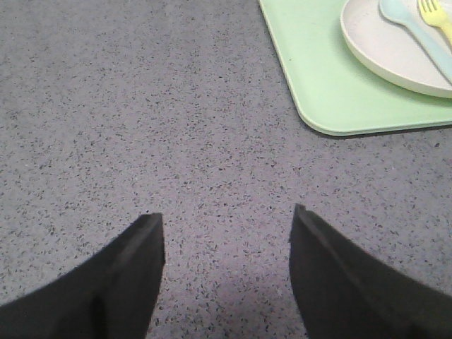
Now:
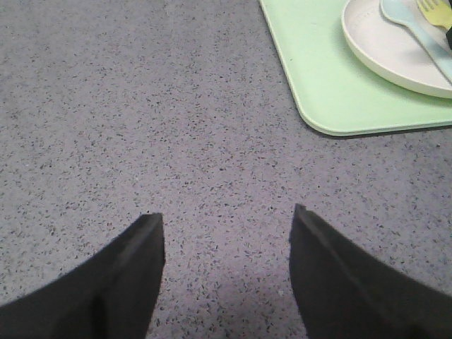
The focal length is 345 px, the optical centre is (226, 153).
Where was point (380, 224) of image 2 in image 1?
[379, 223]
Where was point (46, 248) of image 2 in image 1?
[45, 248]
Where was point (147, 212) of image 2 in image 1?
[147, 212]
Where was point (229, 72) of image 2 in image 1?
[229, 72]
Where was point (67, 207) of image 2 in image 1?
[66, 207]
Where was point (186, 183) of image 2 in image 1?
[185, 183]
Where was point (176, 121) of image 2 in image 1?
[175, 121]
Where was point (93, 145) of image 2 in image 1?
[93, 145]
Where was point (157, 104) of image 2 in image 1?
[157, 104]
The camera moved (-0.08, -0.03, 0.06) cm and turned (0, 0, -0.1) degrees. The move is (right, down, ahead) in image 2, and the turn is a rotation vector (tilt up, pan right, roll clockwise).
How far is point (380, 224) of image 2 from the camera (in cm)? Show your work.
Same point in image 1: (379, 223)
Lens distortion: small
With the camera's turn undone = (379, 223) rotated by (0, 0, 0.1) degrees = (379, 223)
Shift in x = 379 - 380 = -1 px, too small to triangulate
Estimated depth ≈ 26.4 cm
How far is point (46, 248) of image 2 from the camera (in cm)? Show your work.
Same point in image 1: (45, 248)
Lens distortion: small
With the camera's turn undone = (45, 248) rotated by (0, 0, 0.1) degrees = (45, 248)
Shift in x = 45 - 46 = -1 px, too small to triangulate
Estimated depth ≈ 24.9 cm
